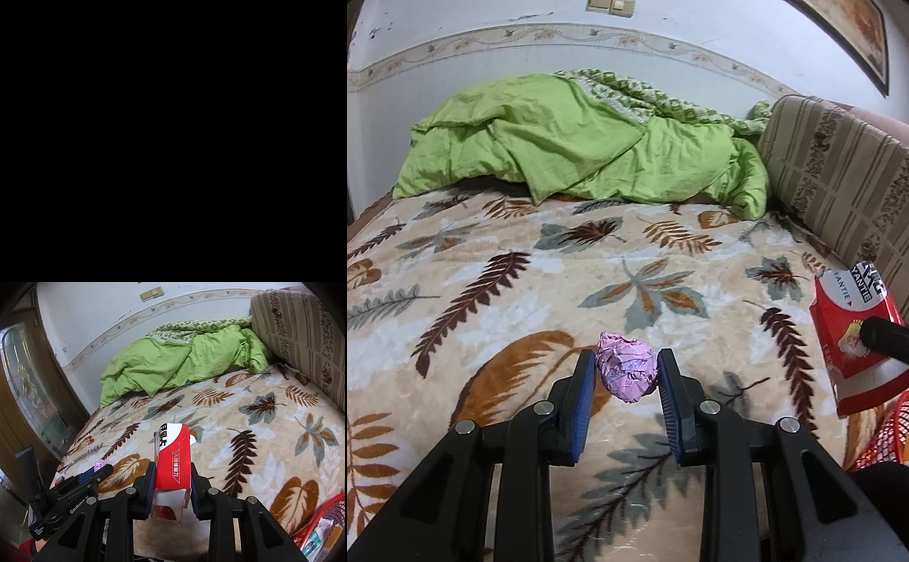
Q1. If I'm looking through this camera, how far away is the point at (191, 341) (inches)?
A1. 23.5 inches

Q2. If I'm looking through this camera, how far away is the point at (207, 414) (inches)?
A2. 15.1 inches

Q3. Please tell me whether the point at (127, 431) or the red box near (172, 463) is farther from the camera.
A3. the point at (127, 431)

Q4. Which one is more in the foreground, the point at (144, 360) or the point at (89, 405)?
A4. the point at (144, 360)

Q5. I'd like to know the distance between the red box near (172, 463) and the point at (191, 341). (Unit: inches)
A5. 28.6 inches

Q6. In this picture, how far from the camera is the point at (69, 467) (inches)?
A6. 17.2 inches

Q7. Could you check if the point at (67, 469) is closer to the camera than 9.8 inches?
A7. no

